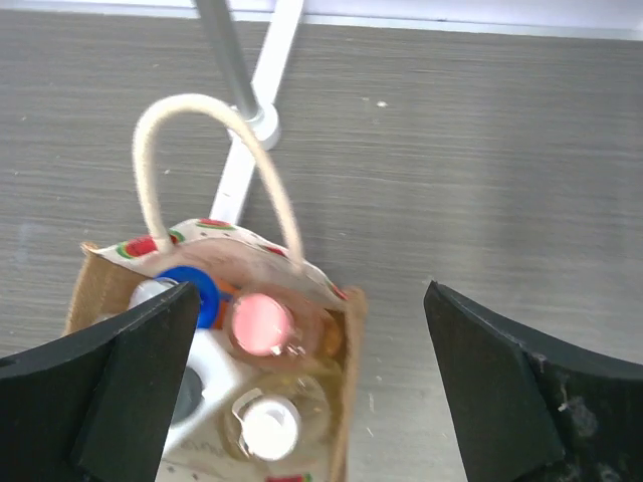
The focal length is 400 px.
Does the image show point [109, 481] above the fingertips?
no
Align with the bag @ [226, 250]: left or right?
left
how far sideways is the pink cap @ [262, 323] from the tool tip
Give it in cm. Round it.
left by 3 centimetres
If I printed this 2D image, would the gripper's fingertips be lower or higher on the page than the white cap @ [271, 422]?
higher
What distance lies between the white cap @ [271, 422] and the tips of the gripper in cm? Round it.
around 11 centimetres
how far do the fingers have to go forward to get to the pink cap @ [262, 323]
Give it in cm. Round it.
around 2 centimetres
